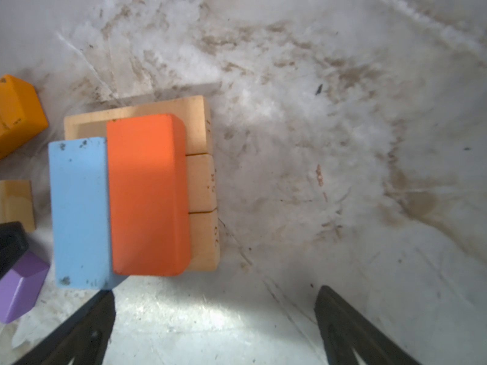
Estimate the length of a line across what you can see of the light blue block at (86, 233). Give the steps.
Actual size ~ 6.0 cm
Endpoints: (76, 140), (92, 289)
Size in pixels = sqrt((92 - 76)**2 + (289 - 140)**2) = 150 px
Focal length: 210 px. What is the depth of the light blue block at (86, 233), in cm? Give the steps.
Distance = focal length * actual size / size in pixels = 210 * 6.0 / 150 = 8.4 cm
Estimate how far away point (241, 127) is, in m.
0.104
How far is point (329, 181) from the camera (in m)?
0.097
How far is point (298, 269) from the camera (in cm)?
10.0
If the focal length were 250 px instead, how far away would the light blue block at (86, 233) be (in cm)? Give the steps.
Distance = focal length * actual size / size in pixels = 250 * 6.0 / 150 = 10.0 cm
